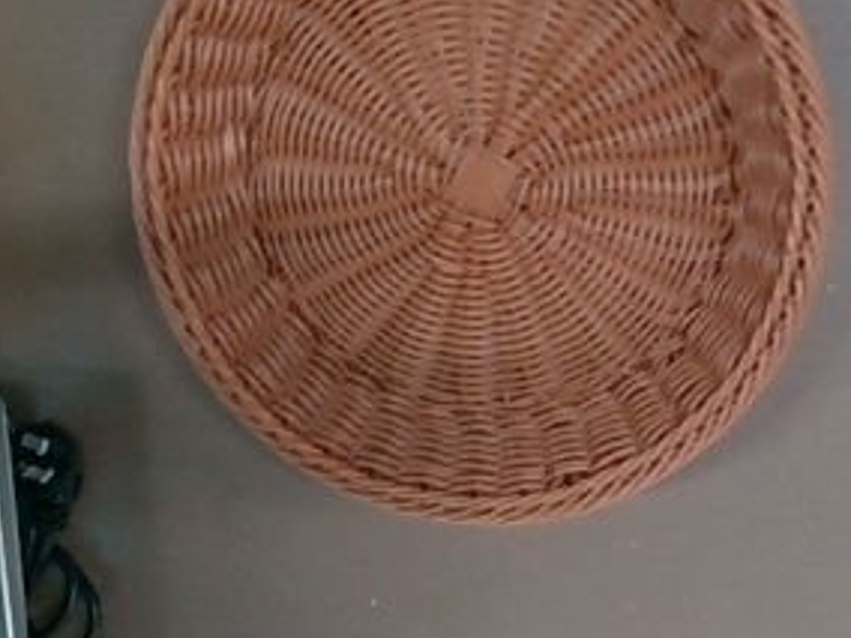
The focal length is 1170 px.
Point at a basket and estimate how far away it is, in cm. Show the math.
Position in the image: (486, 163)
Endpoints: (133, 166), (831, 166)
Size in the image = 831 − 133 = 698 px
Physical size ≈ 29.2 cm
Distance = focal length × physical size ÷ size in the image = 1170 × 29.2 ÷ 698 = 48.9 cm
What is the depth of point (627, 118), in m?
0.506
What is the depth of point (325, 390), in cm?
55.2
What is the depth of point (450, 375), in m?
0.557
